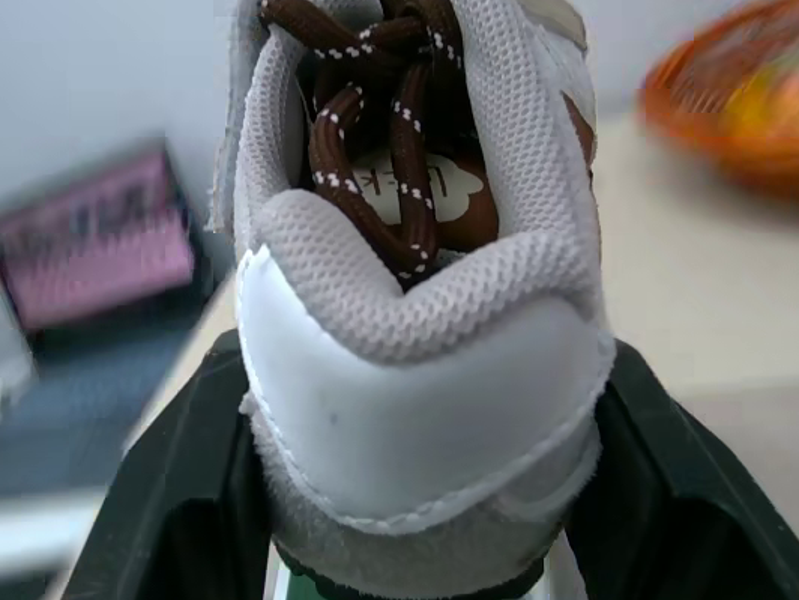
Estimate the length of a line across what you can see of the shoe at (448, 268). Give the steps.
Real span: about 3.8 cm
Edge pixels: (238, 287), (598, 256)
Apparent span = sqrt((598 - 238)^2 + (287 - 256)^2) = 361 px
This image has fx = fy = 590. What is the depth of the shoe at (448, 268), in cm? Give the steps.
Depth = focal length * real span / apparent span = 590 * 3.8 / 361 = 6.2 cm
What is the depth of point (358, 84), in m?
0.07
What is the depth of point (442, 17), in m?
0.07
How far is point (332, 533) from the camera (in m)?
0.06
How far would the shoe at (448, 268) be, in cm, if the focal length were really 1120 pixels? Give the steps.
Depth = focal length * real span / apparent span = 1120 * 3.8 / 361 = 11.8 cm
